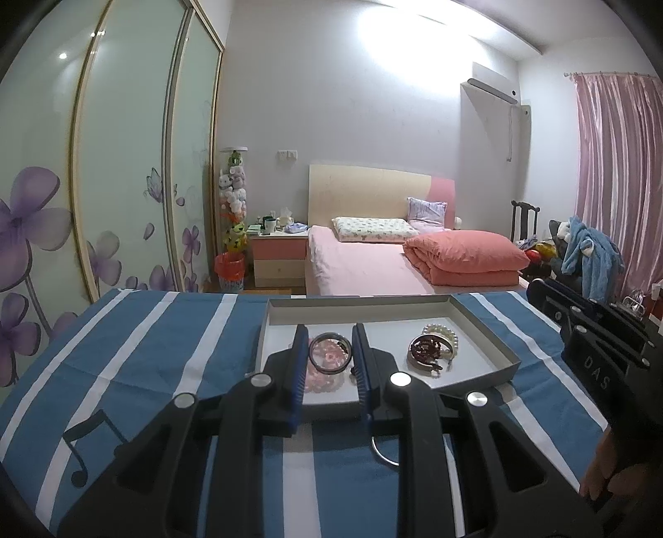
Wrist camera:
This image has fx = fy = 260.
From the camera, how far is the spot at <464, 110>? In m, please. 2.082 meters
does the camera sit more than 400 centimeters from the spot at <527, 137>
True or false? False
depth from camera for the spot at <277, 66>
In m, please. 1.747 meters
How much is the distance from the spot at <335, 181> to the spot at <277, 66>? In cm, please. 129.0 centimeters
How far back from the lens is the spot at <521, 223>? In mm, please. 2124 millimeters
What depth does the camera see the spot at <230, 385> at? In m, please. 0.255 meters
